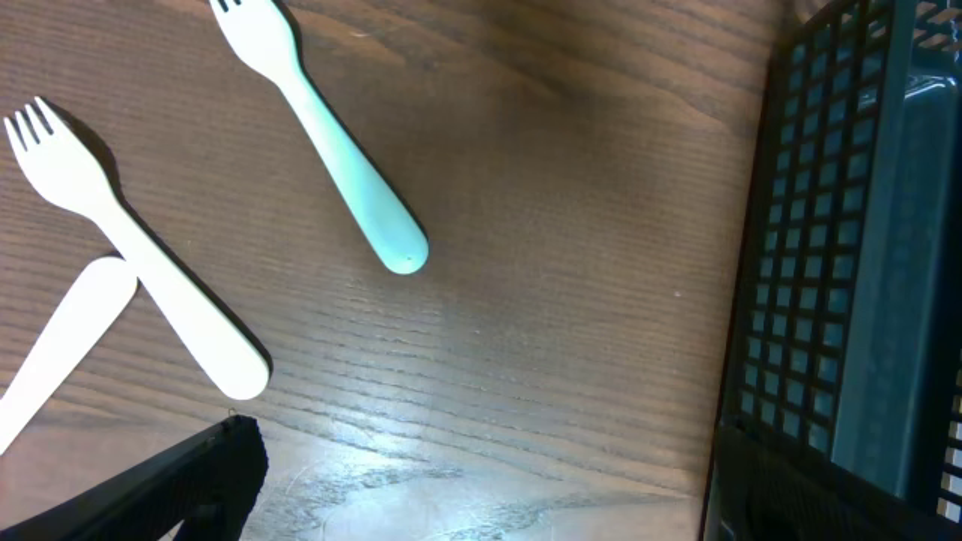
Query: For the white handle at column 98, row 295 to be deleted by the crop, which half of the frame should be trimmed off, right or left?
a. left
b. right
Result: a
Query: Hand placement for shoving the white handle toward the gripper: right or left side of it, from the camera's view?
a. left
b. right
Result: a
